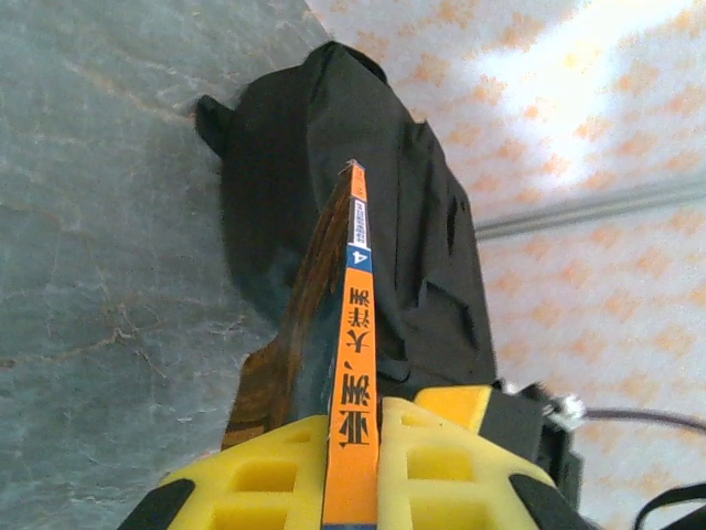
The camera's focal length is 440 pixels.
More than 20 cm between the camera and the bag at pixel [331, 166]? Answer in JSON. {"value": true}
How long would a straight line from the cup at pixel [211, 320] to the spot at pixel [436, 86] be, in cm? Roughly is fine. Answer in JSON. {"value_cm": null}
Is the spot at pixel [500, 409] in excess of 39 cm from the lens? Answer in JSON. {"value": false}
